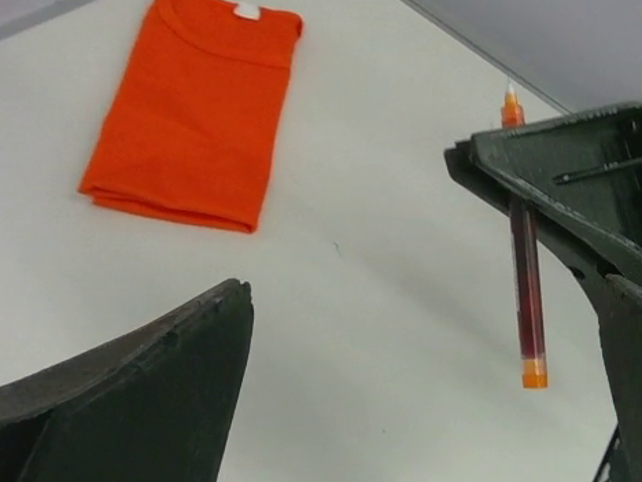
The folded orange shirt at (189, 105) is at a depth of 61.1 centimetres.
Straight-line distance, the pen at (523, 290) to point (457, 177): 5.0 centimetres.
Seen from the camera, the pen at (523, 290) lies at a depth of 21.5 centimetres.
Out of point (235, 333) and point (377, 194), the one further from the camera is point (377, 194).
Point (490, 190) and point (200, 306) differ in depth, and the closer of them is point (200, 306).
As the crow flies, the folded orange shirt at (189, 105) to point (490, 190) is 44.8 centimetres.
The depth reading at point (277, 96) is 64.1 centimetres.
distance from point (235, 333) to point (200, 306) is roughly 1.9 centimetres
